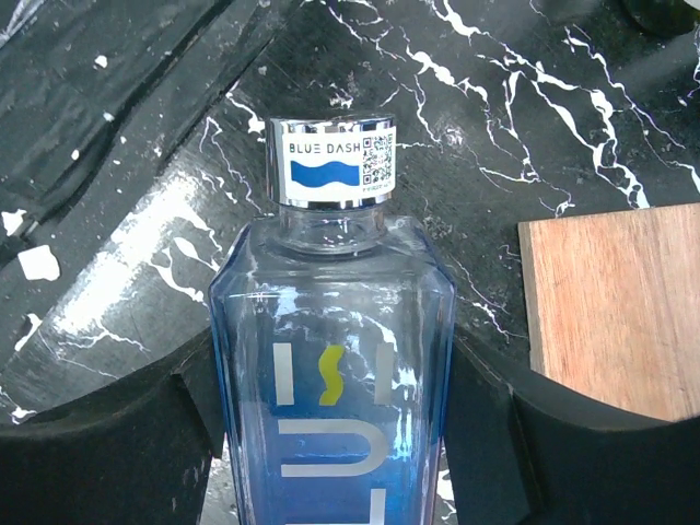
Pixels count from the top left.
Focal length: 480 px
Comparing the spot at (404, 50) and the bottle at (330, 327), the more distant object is the spot at (404, 50).
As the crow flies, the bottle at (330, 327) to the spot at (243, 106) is 194 mm.
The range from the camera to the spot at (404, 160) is 285 mm.
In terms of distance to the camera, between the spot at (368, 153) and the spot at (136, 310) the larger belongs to the spot at (136, 310).
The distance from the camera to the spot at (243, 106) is 266 mm.
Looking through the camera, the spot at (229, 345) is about 113 mm away.
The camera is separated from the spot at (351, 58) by 280 mm.
